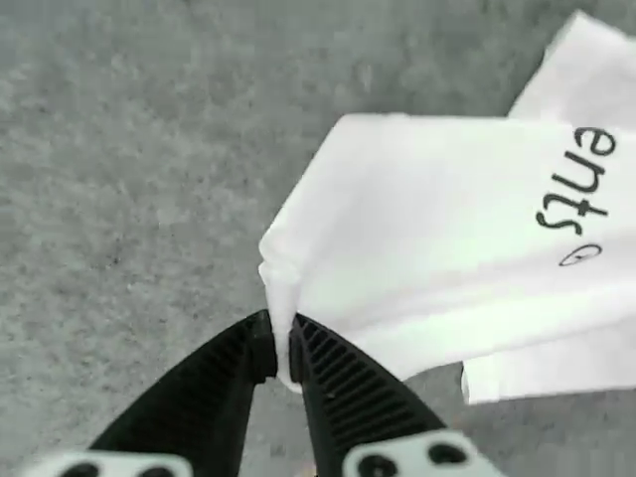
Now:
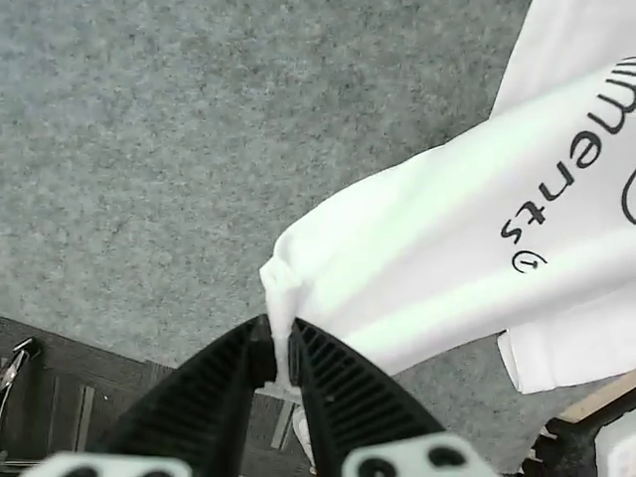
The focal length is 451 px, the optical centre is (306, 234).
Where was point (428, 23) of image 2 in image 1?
[64, 133]
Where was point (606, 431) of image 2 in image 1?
out of view
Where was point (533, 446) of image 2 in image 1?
out of view
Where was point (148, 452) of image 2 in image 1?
on the gripper
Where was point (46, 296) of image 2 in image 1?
out of view
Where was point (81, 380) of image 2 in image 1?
out of view
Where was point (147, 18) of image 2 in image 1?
out of view
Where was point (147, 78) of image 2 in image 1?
out of view
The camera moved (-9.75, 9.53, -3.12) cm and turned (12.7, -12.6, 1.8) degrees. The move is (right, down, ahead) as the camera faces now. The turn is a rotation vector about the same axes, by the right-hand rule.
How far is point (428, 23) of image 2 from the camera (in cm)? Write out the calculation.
In image 1: (64, 133)
Lens distortion: small
With the camera's turn undone = (64, 133) rotated by (-12.7, 12.6, -1.8) degrees = (183, 244)
Shift in x = 183 - 428 = -245 px
Pixels from centre = 183 - 306 = -123 px
Depth = (focal length * move right - pixels from centre * move ahead) / shift = (451 * (-9.75) - (-123) * (-3.12)) / (-245) = (-4397.25 - 383.76) / (-245) = -4781.01 / (-245) = 19.5 cm
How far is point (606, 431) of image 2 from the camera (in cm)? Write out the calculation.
In image 1: out of view, so can't triangulate
Depth by eye ~ 24.2 cm
